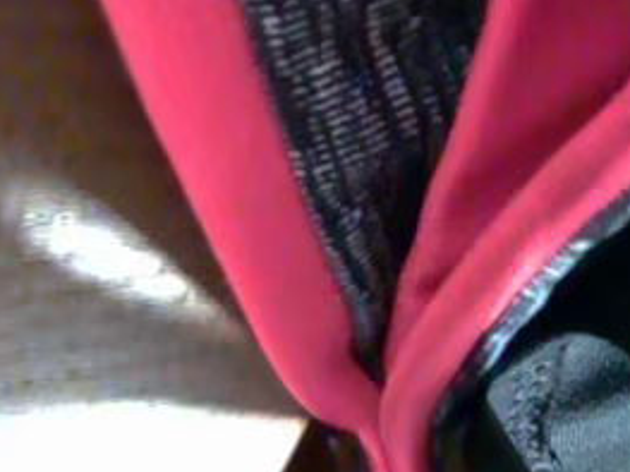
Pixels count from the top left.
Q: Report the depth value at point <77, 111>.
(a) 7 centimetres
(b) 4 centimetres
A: (a) 7 centimetres
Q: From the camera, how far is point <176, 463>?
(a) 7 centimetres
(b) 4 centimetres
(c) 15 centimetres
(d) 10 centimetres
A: (d) 10 centimetres
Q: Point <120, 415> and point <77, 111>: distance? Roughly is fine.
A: 4 centimetres.
